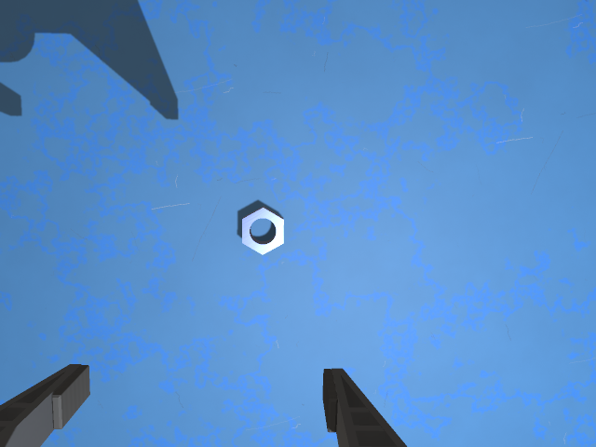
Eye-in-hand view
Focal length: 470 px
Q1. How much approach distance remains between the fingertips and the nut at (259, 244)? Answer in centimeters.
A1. 23.7 centimeters

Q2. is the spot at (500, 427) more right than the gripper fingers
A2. yes

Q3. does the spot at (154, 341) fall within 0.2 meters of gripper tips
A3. no

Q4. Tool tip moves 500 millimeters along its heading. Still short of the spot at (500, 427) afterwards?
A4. no

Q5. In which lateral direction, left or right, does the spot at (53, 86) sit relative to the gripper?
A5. left

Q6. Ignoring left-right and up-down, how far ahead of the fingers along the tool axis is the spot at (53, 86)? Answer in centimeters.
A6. 25.5 centimeters

